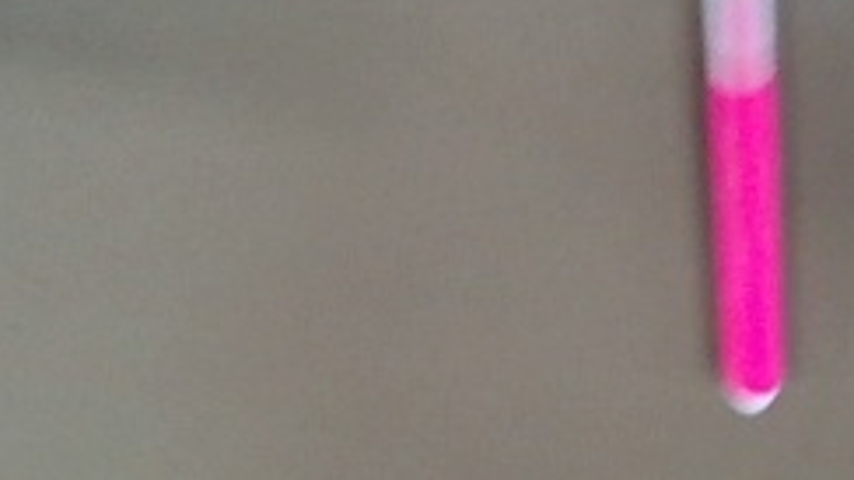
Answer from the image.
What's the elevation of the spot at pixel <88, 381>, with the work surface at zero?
Its height is 0.0 cm.
